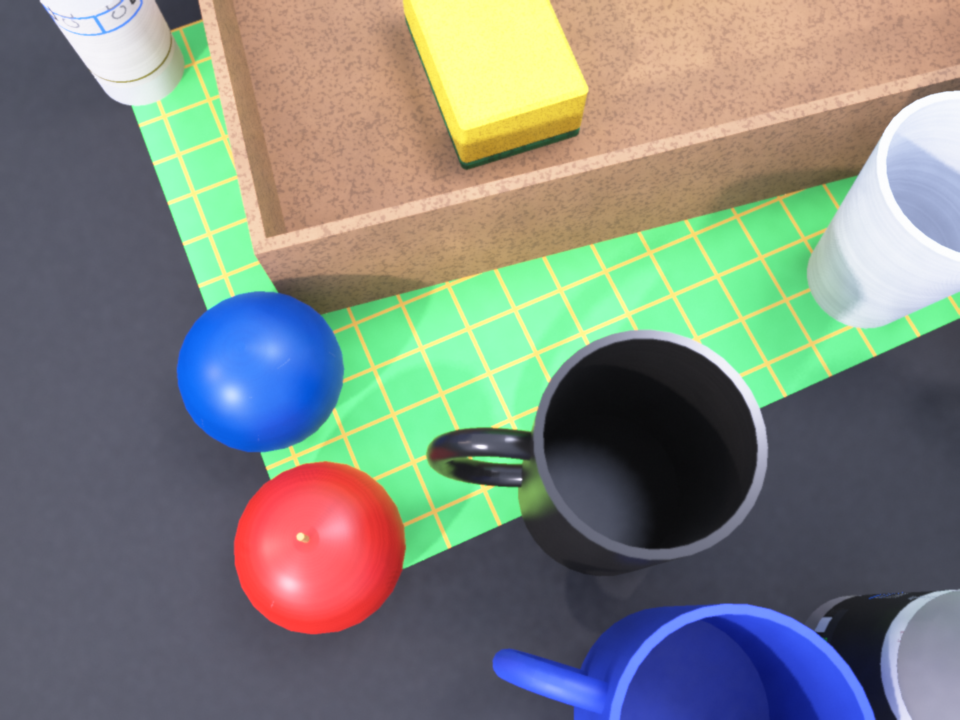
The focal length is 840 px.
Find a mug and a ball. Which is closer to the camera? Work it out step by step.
Mug: pixel (626, 454), depth ≈ 36.7 cm
Ball: pixel (260, 371), depth ≈ 31.5 cm
Depths: 31.5 < 36.7
Answer: ball
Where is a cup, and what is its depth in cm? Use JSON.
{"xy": [873, 234], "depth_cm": 31.7}
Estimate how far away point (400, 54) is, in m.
0.428
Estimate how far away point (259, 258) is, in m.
0.321
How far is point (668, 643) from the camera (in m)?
0.344
